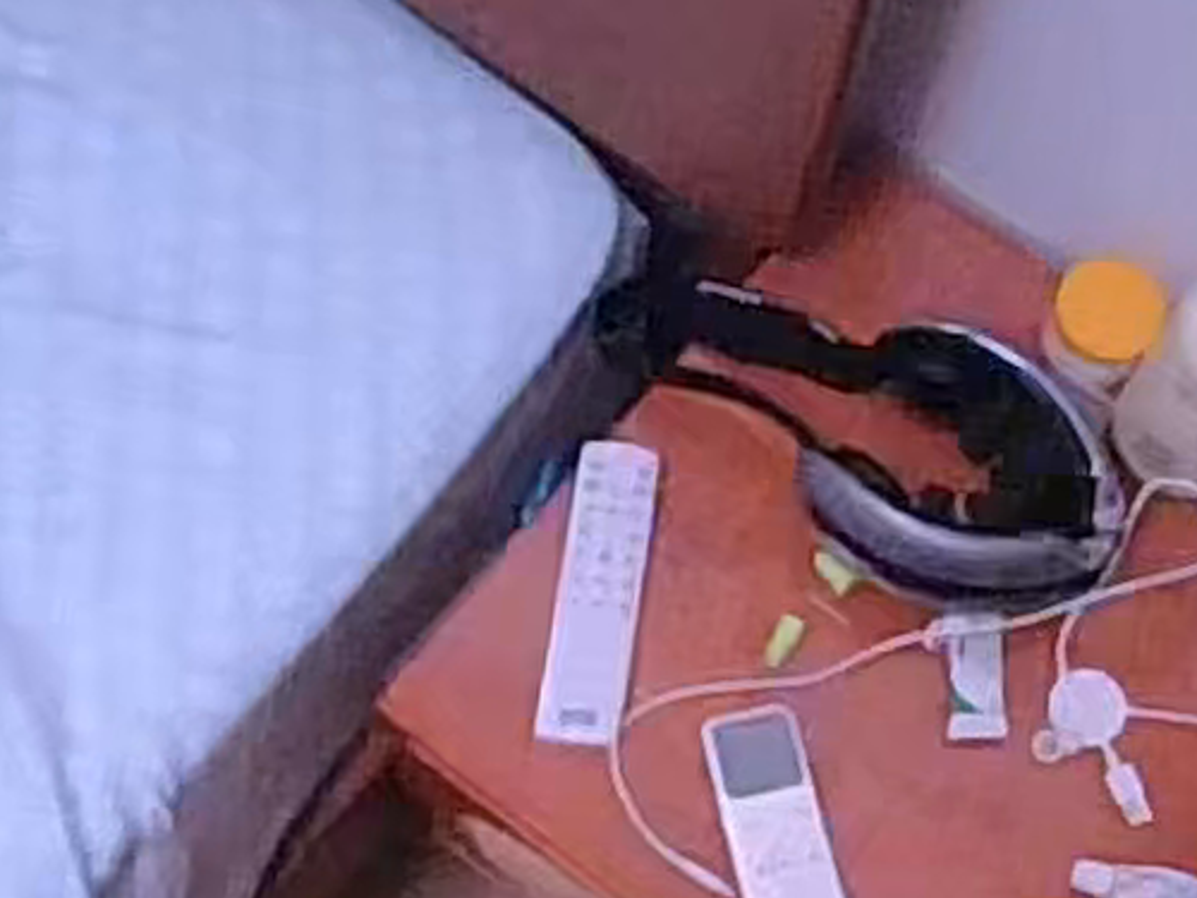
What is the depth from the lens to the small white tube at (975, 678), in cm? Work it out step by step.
Opposite edges: (973, 615), (977, 742)
Actual size across the view ≈ 6.2 cm
Size in pixels = sqrt((977 - 973)^2 + (742 - 615)^2) = 127 px
Focal length ≈ 1790 px
Depth = focal length * actual size / size in pixels = 1790 * 6.2 / 127 = 87.4 cm
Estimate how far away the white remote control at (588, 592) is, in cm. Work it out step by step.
Opposite edges: (623, 441), (575, 744)
Actual size across the view ≈ 15.0 cm
Size in pixels = sqrt((623 - 575)^2 + (744 - 441)^2) = 307 px
Depth = focal length * actual size / size in pixels = 1790 * 15.0 / 307 = 87.5 cm
